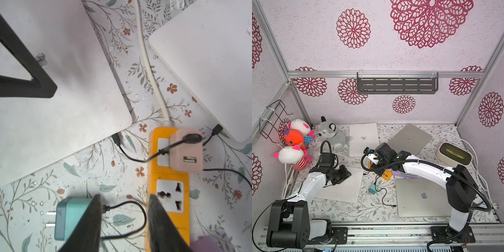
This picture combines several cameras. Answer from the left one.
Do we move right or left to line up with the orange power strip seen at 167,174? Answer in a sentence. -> That's right.
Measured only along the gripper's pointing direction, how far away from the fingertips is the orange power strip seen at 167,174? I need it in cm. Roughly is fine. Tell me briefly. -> The orange power strip seen at 167,174: 7 cm.
